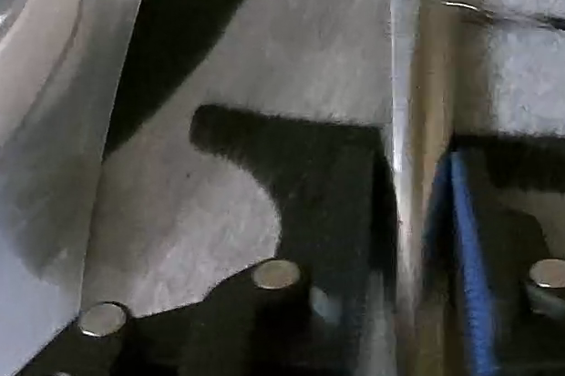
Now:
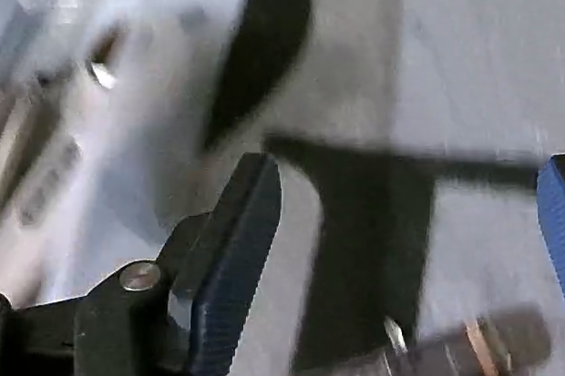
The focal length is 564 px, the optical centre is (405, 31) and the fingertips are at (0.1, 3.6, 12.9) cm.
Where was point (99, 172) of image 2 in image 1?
out of view
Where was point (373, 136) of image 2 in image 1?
[361, 98]
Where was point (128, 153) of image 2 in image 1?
[5, 149]
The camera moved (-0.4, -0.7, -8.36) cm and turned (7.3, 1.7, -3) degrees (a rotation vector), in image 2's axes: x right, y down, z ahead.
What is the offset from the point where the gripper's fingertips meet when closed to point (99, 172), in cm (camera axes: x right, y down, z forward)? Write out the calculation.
Match in image 1: out of view, so can't triangulate
Depth ≈ 19.0 cm
Right of the camera ≈ -11.8 cm
Down from the camera ≈ 5.4 cm
From the fingertips = (right, down, depth) - fingertips = (-11.8, 5.4, 19.0) - (0.1, 3.6, 12.9) = (-11.9, 1.8, 6.1) cm
Between the fingers? no
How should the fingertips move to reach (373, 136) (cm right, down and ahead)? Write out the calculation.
Match in image 1: (361, 98)
Lens distortion: small
Without the rotation = (361, 98) rotated by (-7.3, -1.7, 3) degrees = (337, 170)
Shift in x = 337 - 373 = -36 px
Pixels from centre = 337 - 405 = -68 px
Depth = (focal length · move right - pixels from centre · move ahead) / shift = (564 · (-0.4) - (-68) · (-8.36)) / (-36) = (-225.6 - 568.48) / (-36) = -794.08 / (-36) = 22.1 cm
Right of the camera = (x - centre x) · depth / focal length = (373 - 405) · 22.1 / 564 = -1.3 cm
Down from the camera = (y - centre y) · depth / focal length = (136 - 31) · 22.1 / 564 = 4.1 cm
From the fingertips = (right, down, depth) - fingertips = (-1.3, 4.1, 22.1) - (0.1, 3.6, 12.9) = (-1.4, 0.5, 9.2) cm
Between the fingers? no
